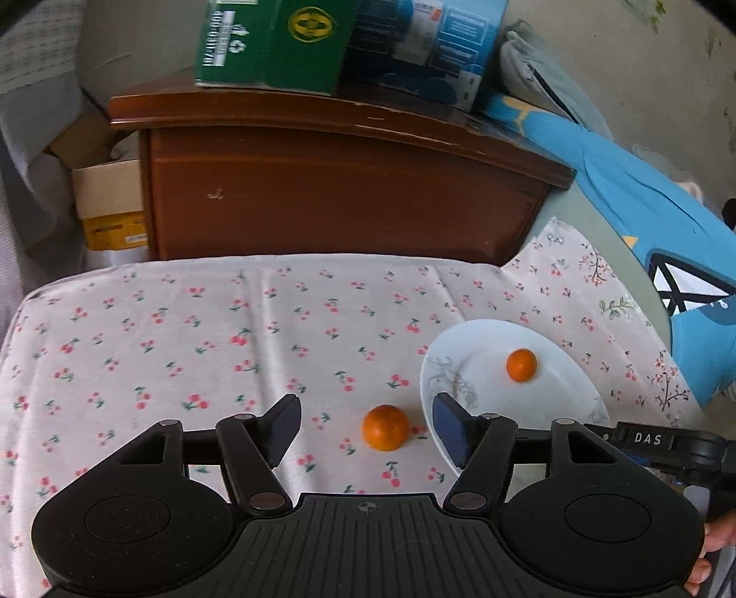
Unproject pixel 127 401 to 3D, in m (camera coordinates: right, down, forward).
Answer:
(-0.165, 0.058, 0.188)

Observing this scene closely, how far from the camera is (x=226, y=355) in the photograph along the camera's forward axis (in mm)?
240

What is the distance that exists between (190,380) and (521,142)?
40.2 cm

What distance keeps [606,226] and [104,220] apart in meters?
0.63

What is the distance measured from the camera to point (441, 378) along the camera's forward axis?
264mm

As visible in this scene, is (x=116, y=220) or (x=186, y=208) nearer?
(x=186, y=208)

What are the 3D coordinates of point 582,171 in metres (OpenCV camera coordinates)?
(0.260, -0.177, 0.331)

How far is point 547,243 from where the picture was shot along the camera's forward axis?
14.97 inches

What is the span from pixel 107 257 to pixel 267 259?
27.9 centimetres

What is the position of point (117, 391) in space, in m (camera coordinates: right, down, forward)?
(-0.177, 0.052, 0.190)

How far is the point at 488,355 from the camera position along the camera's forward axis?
30.2 centimetres

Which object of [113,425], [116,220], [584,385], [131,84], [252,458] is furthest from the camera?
[131,84]

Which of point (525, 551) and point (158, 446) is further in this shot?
point (158, 446)

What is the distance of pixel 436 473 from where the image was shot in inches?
8.41

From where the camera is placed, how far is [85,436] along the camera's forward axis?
0.16 m

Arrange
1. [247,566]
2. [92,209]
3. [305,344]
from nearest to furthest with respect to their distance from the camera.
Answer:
[247,566] → [305,344] → [92,209]

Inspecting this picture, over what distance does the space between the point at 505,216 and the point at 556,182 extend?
8.0 centimetres

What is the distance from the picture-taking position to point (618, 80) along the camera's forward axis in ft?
1.91

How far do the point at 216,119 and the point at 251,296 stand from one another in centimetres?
15.2

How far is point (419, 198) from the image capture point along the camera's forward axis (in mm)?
332

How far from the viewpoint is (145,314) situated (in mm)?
242

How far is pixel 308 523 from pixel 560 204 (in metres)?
0.45

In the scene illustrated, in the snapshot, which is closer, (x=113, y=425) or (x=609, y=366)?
(x=113, y=425)
